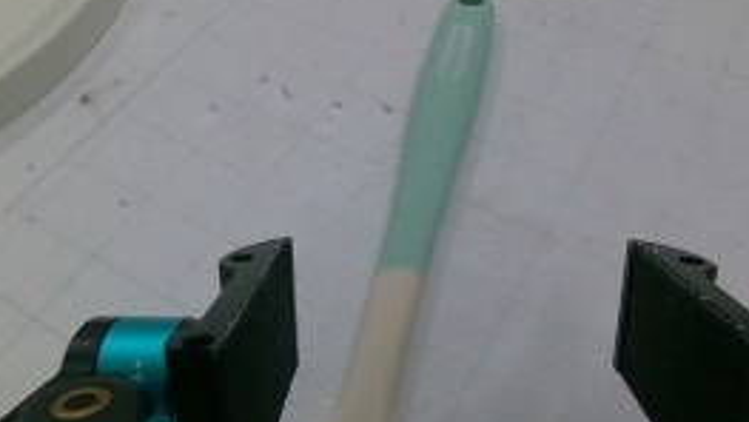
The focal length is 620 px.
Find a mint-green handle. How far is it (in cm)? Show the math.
Pixel: (437, 118)
Opposite edges: (407, 122), (465, 137)
Span in pixels = sqrt((465 - 407)**2 + (137 - 122)**2) = 60 px
True span ~ 1.7 cm
Distance from the camera = focal length * true span / span in pixels = 620 * 1.7 / 60 = 17.6 cm
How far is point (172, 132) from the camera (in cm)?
17.4
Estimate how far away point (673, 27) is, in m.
0.193
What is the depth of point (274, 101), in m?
0.180
